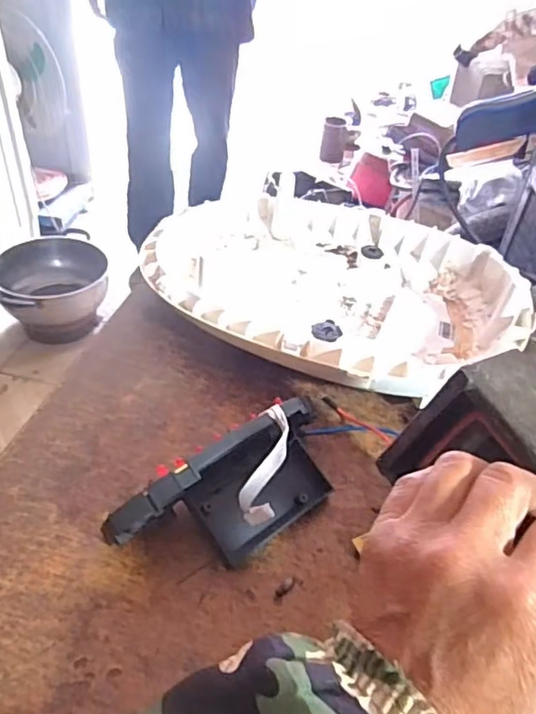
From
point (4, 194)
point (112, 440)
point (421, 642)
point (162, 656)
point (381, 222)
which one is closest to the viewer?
point (421, 642)

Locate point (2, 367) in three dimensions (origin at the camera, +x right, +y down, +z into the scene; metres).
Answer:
(-0.743, 0.030, 1.691)

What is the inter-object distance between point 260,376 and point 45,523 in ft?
0.67

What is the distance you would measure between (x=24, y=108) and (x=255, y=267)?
6.260 feet

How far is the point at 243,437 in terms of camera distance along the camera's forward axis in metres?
0.38

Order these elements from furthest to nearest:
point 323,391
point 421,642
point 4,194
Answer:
point 4,194
point 323,391
point 421,642

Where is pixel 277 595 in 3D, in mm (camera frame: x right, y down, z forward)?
(6, 146, 369)

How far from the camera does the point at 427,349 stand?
1.766ft

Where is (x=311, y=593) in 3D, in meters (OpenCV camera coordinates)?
(0.027, 0.146, 0.373)

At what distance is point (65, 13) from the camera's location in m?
2.21

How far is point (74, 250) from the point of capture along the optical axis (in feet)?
5.93

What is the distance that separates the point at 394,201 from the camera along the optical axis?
2.30 meters

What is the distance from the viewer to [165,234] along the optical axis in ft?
1.90

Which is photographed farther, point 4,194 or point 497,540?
point 4,194

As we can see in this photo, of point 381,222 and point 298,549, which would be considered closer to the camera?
point 298,549

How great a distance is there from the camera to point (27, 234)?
2.04 meters

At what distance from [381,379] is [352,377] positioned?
0.02m

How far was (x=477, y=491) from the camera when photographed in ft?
0.86

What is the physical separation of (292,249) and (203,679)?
18.10 inches

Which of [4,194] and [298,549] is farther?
[4,194]

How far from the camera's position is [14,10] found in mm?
1999

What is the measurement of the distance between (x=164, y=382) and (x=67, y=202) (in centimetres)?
207.3

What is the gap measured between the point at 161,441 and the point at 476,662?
0.28m
